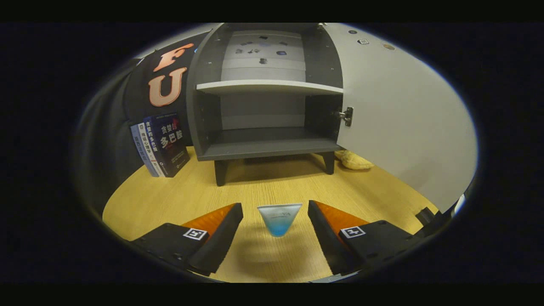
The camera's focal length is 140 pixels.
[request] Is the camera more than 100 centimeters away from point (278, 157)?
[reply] no
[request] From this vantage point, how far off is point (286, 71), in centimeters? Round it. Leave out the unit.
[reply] 50
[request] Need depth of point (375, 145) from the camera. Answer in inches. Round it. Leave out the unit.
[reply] 11
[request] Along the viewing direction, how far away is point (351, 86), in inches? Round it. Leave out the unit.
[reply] 12
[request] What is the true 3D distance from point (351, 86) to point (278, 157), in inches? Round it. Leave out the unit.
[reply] 16
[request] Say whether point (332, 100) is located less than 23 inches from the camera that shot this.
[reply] yes
